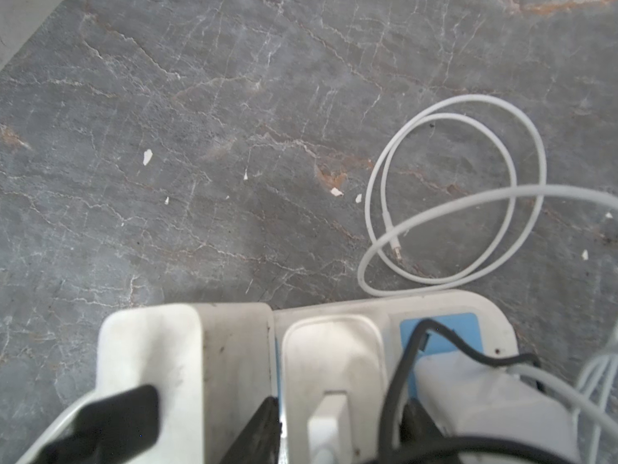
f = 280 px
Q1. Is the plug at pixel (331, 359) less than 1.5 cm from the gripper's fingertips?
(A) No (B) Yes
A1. A

